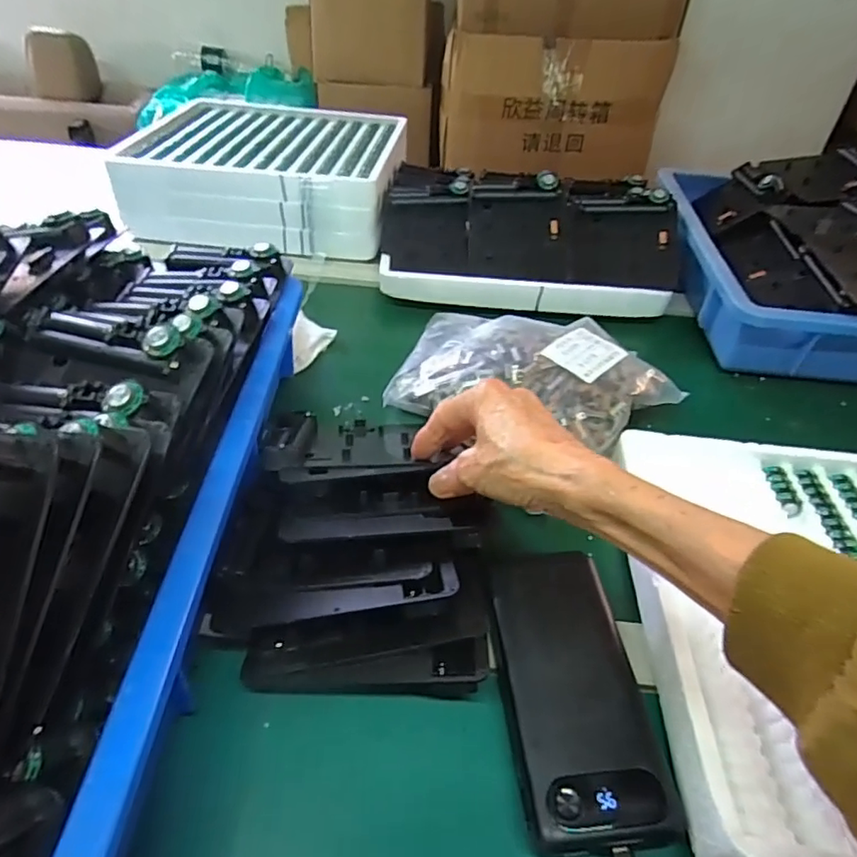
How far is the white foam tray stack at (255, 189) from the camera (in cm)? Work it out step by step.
Edges: (104, 162), (385, 189)
Physical span ≈ 38.3 cm
Span in the image = √((385 − 104)² + (189 − 162)²) = 282 px
Focal length ≈ 560 px
Depth = focal length × physical span / span in the image = 560 × 38.3 / 282 = 76.1 cm
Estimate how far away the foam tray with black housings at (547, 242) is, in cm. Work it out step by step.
Edges: (380, 232), (681, 253)
Physical span ≈ 35.8 cm
Span in the image = √((681 − 380)² + (253 − 232)²) = 302 px
Depth = focal length × physical span / span in the image = 560 × 35.8 / 302 = 66.4 cm
